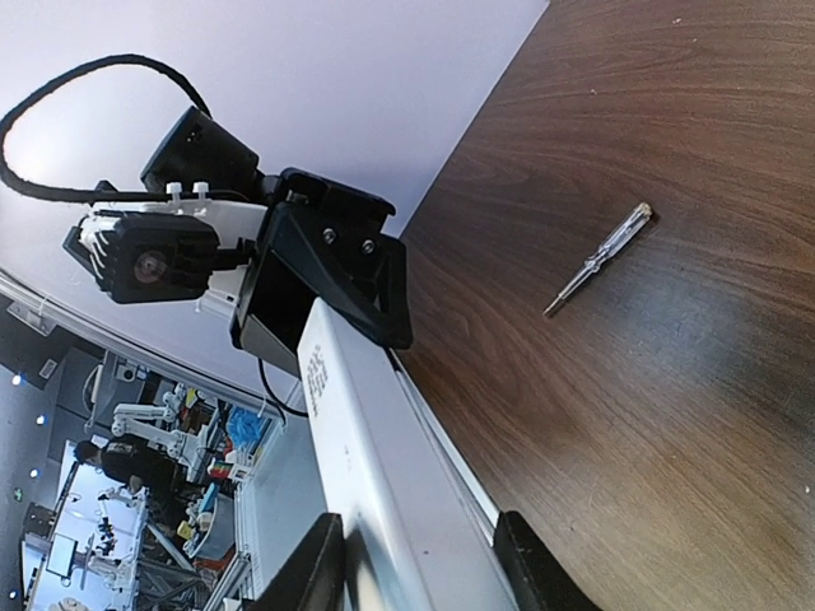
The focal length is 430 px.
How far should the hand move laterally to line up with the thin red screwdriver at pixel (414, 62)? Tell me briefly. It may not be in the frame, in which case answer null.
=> null
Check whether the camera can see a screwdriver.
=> Yes.
